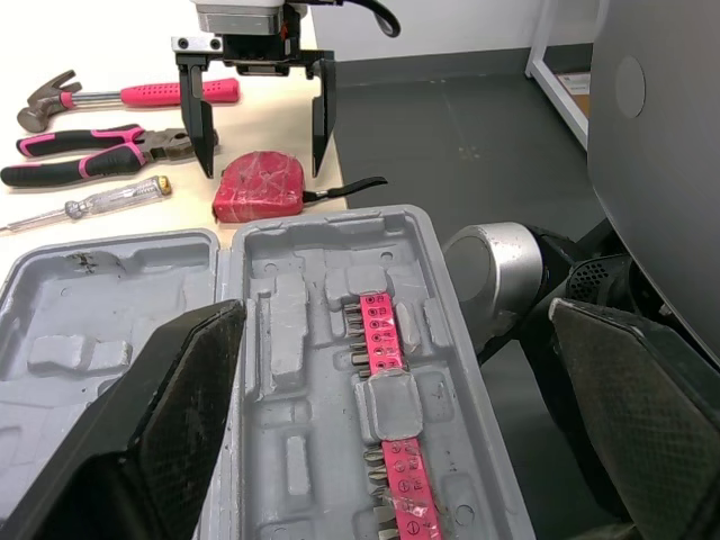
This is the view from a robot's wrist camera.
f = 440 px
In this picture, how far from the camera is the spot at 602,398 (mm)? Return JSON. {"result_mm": 83}
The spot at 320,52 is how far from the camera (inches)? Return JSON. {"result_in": 10.8}
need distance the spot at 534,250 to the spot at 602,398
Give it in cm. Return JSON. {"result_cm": 26.7}
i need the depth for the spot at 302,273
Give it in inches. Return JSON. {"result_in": 10.3}
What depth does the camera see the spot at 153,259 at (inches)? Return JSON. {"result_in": 10.5}
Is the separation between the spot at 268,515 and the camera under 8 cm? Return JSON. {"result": false}
